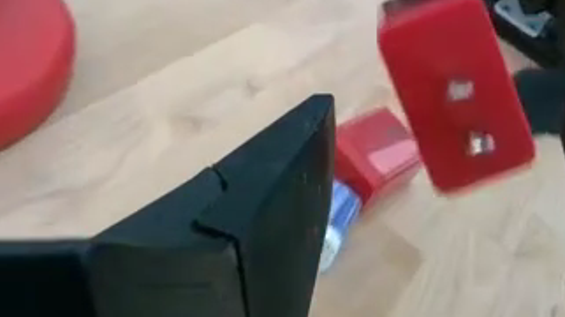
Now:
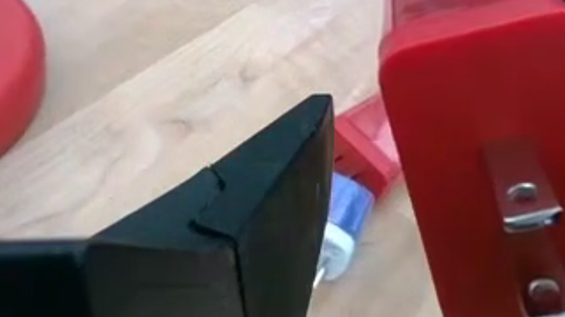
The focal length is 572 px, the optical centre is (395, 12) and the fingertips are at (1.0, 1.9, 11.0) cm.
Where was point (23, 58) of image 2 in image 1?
[58, 48]
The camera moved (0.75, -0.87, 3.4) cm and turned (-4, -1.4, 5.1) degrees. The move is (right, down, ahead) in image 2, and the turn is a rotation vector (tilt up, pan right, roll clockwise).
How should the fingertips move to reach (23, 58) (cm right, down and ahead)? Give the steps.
Same point in image 1: (58, 48)
Lens distortion: small
With the camera's turn undone = (58, 48) rotated by (4, 1.4, -5.1) degrees = (80, 37)
Disparity in x = 80 - 23 = 57 px
Pixels from centre = 80 - 395 = -315 px
Depth = (focal length · move right - pixels from centre · move ahead) / disparity = (572 · 0.75 - (-315) · 3.4) / 57 = (429 - (-1071)) / 57 = 1500 / 57 = 26.3 cm
Right of the camera ≈ -17.3 cm
Down from the camera ≈ 2.1 cm
From the fingertips = (right, down, depth) - fingertips = (-17.3, 2.1, 26.3) - (1.0, 1.9, 11.0) = (-18.3, 0.2, 15.3) cm
Between the fingers? no
